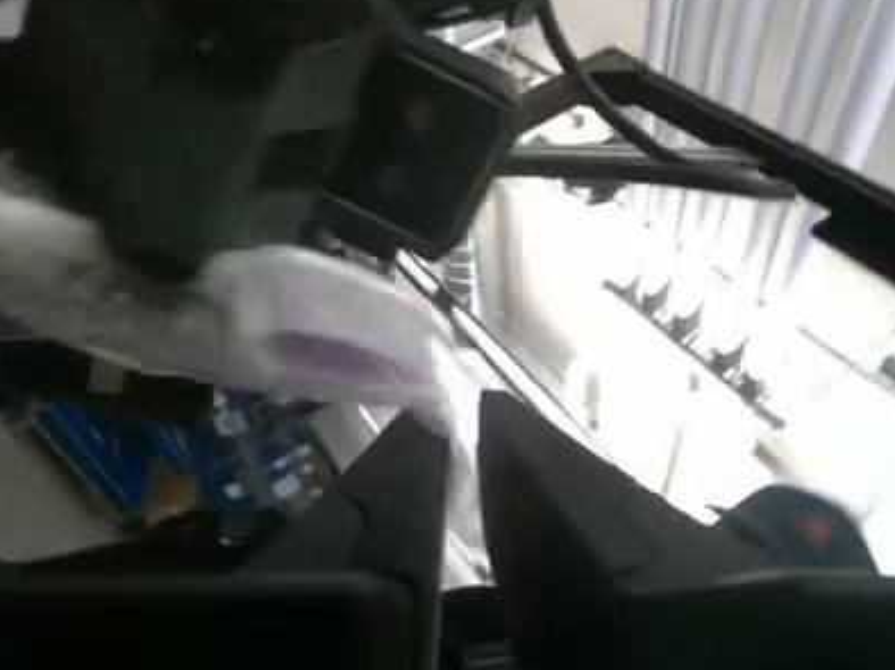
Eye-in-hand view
Input: Say how far the tool tip is from the wrapped toothbrush at (285,319). Use metres. Digits only.
Output: 0.032
